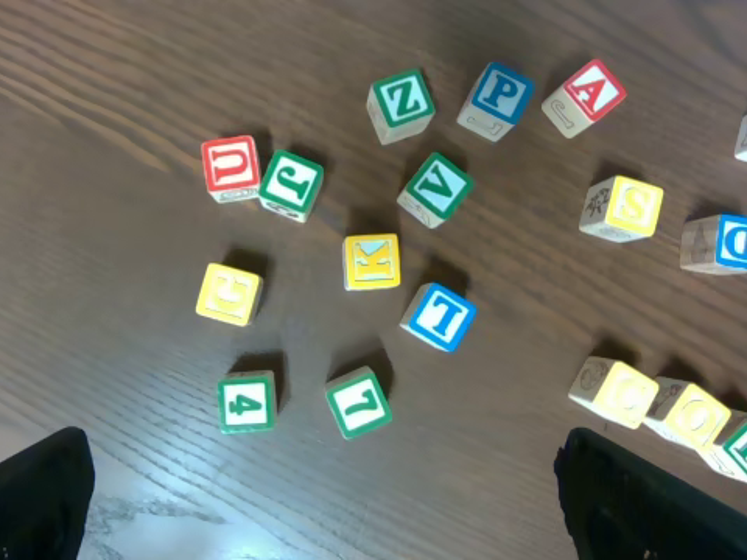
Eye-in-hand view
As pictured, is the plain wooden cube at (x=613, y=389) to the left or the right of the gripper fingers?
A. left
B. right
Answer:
B
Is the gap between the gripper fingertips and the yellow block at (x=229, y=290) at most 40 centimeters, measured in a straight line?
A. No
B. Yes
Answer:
B
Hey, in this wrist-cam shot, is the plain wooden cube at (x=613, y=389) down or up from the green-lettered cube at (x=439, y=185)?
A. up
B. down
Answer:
B
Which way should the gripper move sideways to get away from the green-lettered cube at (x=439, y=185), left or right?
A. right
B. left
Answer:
B
